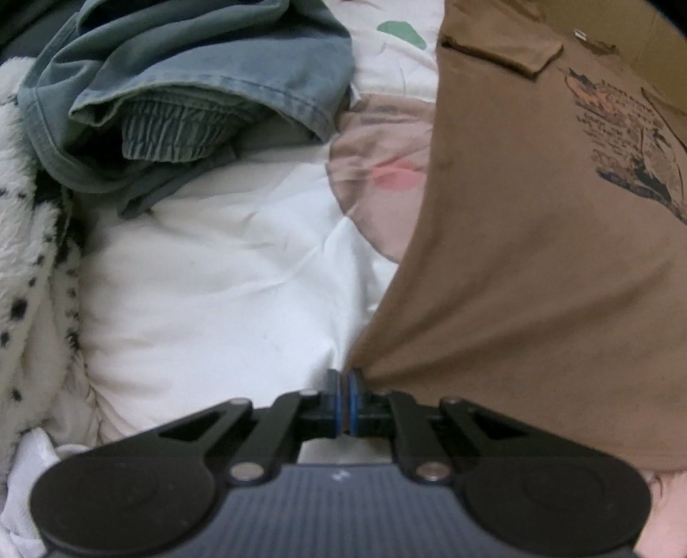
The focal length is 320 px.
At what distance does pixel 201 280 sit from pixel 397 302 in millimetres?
116

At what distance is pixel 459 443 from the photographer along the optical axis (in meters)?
0.075

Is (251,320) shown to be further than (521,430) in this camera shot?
Yes

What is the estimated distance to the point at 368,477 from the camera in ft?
0.181

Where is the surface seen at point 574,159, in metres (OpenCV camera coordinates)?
(0.202, -0.119, 0.202)

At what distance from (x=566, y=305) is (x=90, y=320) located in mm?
317

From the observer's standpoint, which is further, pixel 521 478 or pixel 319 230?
pixel 319 230

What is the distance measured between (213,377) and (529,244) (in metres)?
0.208

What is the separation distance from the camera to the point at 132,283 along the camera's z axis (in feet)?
0.578

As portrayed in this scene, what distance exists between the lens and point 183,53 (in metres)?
0.153

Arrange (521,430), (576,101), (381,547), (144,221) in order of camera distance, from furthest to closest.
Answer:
(576,101) → (144,221) → (521,430) → (381,547)

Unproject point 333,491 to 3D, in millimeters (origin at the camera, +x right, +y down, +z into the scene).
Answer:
(-2, 37, 51)

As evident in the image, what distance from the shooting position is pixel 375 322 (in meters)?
0.160

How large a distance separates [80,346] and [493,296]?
0.276m

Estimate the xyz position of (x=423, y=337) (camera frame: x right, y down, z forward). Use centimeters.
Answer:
(4.1, 2.2, 16.1)

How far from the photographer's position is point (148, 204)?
19.5 cm

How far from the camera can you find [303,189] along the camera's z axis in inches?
7.53

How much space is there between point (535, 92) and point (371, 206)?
23.8 cm

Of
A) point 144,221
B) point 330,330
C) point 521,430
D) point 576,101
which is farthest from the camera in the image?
point 576,101

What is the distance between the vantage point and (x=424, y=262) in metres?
0.173

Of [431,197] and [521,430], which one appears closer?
[521,430]

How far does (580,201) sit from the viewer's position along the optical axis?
18.8 cm

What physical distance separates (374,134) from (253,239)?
12.2 centimetres
